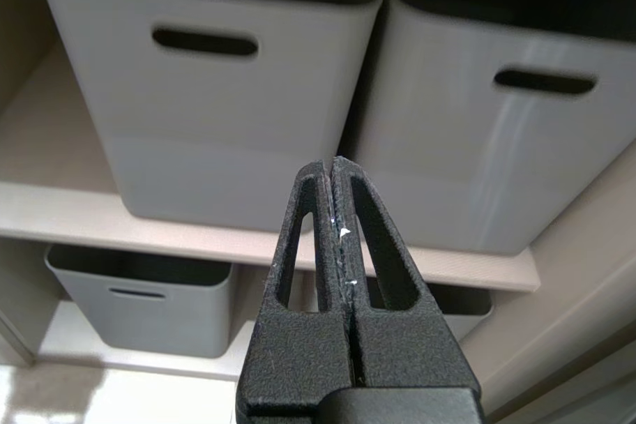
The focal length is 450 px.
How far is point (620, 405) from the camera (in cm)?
42.7
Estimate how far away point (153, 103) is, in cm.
38.8
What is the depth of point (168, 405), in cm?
81.1
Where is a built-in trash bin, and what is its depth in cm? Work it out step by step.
Location: (153, 299)
Endpoints: (68, 293), (230, 311)
Size in the image = sqrt((230 - 68)^2 + (311 - 293)^2) = 163 px
Physical size: about 23.6 cm
Depth = focal length * physical size / size in the image = 450 * 23.6 / 163 = 65.2 cm
